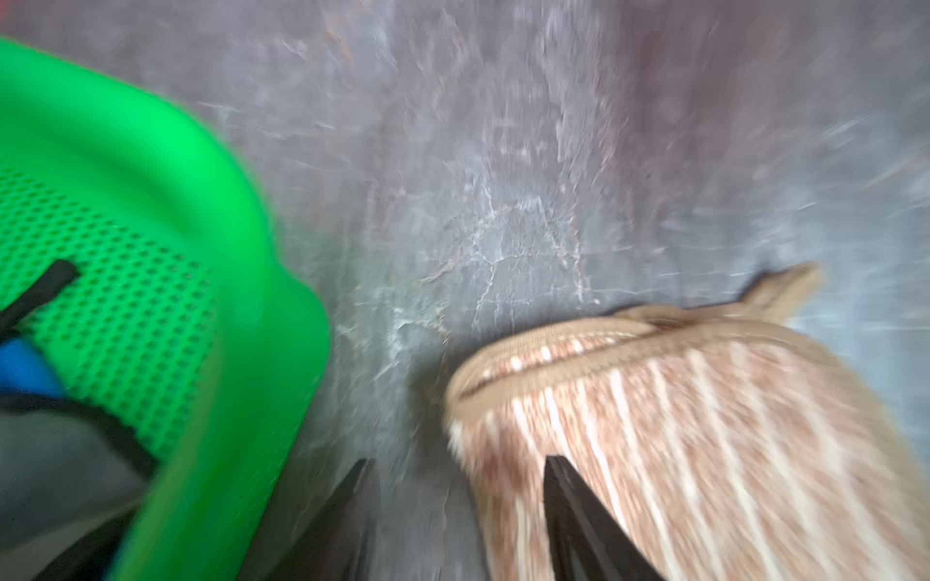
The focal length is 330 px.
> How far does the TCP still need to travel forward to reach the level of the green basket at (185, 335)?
~8.8 cm
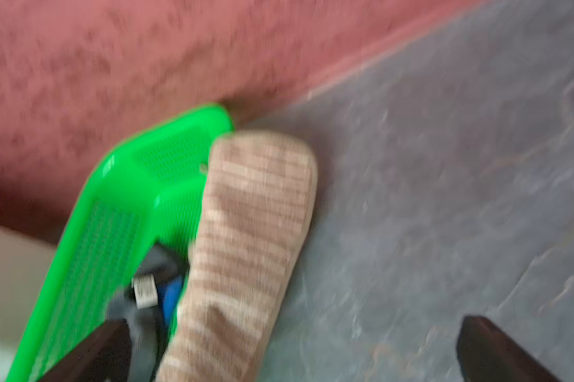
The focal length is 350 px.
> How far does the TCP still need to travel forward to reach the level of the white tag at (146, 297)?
~21.6 cm
